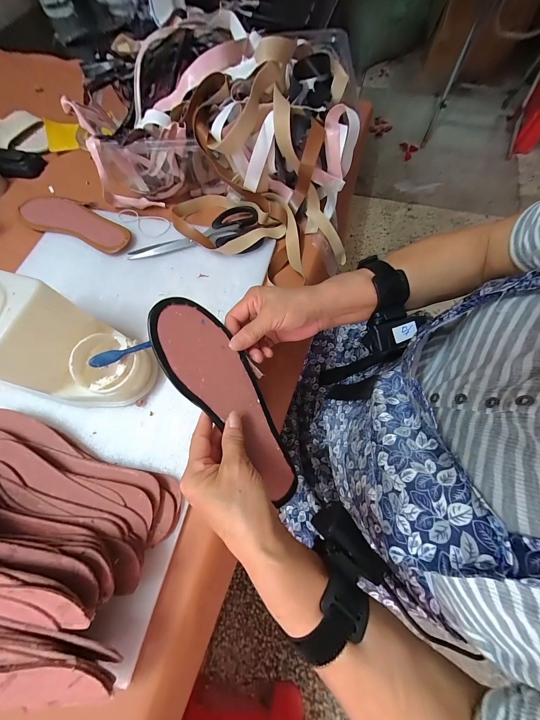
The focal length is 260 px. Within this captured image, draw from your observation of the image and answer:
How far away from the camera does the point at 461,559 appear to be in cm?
15.4

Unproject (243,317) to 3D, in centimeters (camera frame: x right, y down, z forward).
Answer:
(-3.0, -4.7, 29.4)

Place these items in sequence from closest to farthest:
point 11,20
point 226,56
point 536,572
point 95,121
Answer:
point 536,572 < point 226,56 < point 95,121 < point 11,20

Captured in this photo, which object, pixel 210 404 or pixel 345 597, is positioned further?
pixel 210 404

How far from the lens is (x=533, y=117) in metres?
1.35

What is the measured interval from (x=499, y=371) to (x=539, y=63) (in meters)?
2.16

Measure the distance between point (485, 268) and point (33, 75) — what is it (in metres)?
0.90

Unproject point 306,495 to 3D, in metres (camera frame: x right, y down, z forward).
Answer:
(0.052, 0.192, 0.376)

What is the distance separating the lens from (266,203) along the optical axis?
39.2cm

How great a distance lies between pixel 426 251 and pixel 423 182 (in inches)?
57.55

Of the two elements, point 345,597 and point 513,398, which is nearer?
point 513,398

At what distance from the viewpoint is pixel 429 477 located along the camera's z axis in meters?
0.19

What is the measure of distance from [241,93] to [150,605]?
567 millimetres

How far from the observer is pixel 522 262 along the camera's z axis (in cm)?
24.4

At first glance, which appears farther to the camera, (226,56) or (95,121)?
(95,121)

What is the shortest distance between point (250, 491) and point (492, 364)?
20.8cm

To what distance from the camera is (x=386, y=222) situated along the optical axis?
1.29 metres

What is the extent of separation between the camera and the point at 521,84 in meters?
1.36

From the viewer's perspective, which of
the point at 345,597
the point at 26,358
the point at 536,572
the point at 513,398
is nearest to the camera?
the point at 536,572

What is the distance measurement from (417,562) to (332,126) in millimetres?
455

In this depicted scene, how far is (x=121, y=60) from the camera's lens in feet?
1.22

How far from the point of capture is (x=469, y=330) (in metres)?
0.23

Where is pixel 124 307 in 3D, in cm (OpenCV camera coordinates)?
(-20.4, -7.4, 37.3)
